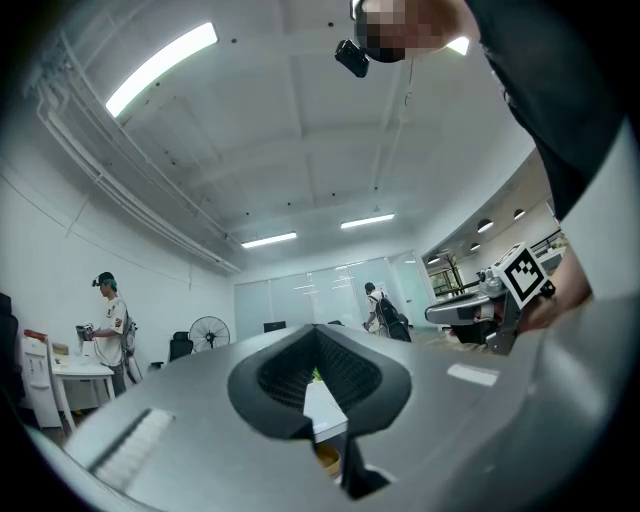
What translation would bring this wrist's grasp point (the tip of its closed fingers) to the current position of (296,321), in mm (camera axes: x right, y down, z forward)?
(-644, 1754, 3682)

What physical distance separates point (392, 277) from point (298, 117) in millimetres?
4404

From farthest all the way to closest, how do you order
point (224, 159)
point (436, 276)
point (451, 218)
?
point (436, 276)
point (451, 218)
point (224, 159)

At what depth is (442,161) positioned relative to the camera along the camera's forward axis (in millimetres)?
2950

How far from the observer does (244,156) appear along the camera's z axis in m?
2.27

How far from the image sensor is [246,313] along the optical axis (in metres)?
3.92

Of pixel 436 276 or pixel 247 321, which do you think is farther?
pixel 436 276

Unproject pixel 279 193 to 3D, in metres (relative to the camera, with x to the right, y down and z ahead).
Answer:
(-0.953, -1.411, 3.318)

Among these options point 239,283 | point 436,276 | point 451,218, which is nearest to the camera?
point 451,218

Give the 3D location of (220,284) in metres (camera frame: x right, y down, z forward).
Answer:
(-2.873, 0.886, 3.839)

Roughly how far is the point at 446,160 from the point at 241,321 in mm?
7081

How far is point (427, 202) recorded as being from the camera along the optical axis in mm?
4001

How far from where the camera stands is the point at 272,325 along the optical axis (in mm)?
2788

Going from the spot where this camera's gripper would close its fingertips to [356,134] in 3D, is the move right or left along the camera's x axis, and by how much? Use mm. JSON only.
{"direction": "right", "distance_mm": 650}

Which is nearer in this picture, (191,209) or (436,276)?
(191,209)

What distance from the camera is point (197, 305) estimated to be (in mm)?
2814

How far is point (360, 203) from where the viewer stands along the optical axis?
4.13m

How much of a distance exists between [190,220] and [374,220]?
4334 millimetres

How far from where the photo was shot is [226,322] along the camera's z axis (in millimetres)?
3619

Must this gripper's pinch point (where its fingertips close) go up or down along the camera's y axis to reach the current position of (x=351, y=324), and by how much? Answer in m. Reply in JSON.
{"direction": "down", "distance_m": 1.816}

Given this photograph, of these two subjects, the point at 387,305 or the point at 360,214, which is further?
the point at 360,214

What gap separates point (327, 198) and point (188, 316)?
4.29 metres

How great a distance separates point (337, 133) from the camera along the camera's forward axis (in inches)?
88.02

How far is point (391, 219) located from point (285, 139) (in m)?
4.28

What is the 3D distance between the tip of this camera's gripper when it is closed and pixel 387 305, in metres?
2.68

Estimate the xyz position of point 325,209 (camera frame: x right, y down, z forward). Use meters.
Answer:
(0.139, -1.207, 3.999)

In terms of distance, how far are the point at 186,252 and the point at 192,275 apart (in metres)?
0.56
